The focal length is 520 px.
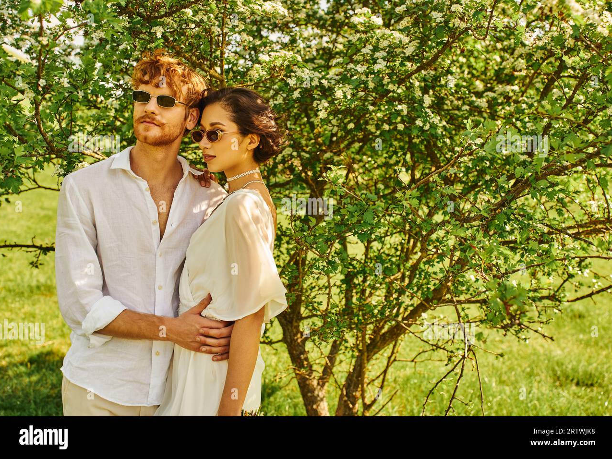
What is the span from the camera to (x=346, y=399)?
4808 millimetres

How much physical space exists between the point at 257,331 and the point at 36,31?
138 inches

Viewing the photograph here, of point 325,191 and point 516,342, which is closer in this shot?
point 325,191

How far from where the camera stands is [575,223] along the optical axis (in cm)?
413

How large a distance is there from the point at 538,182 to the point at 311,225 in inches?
53.1

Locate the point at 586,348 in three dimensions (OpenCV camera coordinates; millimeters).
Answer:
(4336, 1834, 8037)

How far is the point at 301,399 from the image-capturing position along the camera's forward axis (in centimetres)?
637

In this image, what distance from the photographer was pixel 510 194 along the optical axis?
9.72ft

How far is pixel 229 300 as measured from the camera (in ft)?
7.85

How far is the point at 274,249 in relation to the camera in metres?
4.73

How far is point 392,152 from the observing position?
439 cm

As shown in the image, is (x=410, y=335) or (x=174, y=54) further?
(x=410, y=335)

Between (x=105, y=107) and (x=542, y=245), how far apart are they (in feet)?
10.5

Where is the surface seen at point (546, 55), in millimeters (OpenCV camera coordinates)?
(1786, -1290, 3859)

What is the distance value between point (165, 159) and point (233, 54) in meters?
1.73

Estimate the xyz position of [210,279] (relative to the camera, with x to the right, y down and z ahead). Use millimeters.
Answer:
(-443, 233, 2417)

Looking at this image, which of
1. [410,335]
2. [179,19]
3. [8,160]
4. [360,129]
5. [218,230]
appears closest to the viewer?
[218,230]

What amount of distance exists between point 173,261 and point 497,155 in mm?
2240

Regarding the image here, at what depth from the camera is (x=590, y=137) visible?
150 inches

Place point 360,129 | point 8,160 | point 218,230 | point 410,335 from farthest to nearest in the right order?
point 410,335
point 360,129
point 8,160
point 218,230

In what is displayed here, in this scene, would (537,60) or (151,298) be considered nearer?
(151,298)

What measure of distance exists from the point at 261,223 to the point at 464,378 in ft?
17.7

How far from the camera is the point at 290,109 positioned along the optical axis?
13.7 feet
